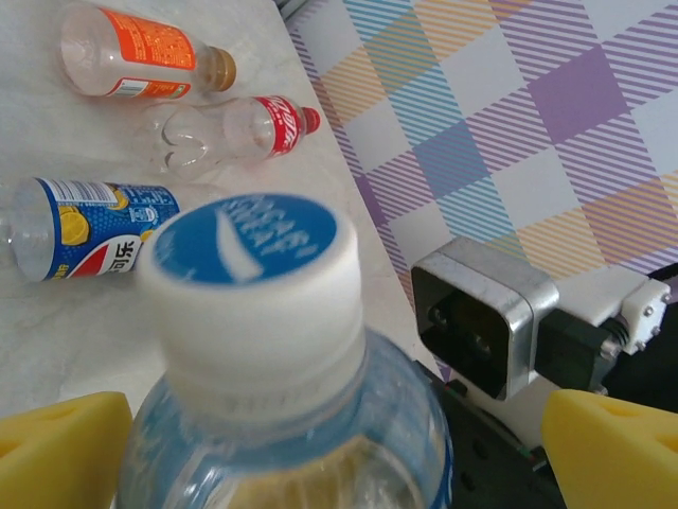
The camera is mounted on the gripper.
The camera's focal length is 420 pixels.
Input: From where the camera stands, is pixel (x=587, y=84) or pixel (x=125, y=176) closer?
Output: Pixel (x=125, y=176)
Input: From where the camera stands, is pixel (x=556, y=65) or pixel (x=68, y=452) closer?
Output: Pixel (x=68, y=452)
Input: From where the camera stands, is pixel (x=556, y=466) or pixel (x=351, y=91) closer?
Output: Pixel (x=556, y=466)
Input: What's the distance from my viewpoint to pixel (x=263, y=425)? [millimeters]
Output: 64mm
